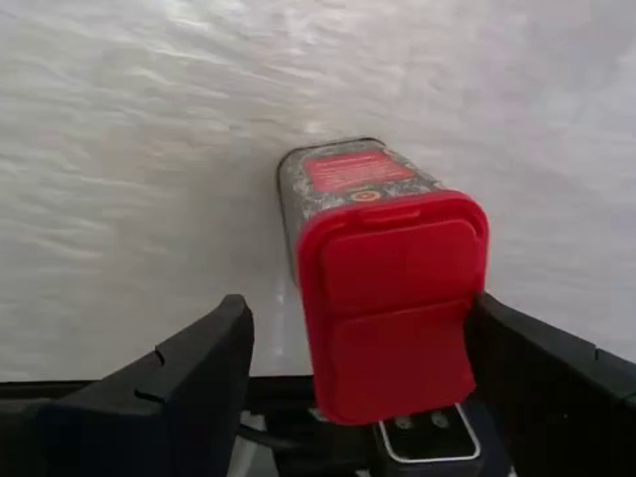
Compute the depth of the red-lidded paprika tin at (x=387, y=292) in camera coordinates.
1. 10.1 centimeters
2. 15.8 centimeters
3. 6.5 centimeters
1.
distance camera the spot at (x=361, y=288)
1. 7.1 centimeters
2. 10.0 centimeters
2.
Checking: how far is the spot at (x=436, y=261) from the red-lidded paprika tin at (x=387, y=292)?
1.3 centimeters.
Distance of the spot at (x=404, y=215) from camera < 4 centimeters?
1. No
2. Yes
1.
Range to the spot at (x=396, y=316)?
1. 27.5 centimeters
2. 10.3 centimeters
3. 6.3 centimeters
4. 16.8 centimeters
2.
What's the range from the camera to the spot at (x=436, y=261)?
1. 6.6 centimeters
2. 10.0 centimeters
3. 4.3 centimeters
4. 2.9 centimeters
2.
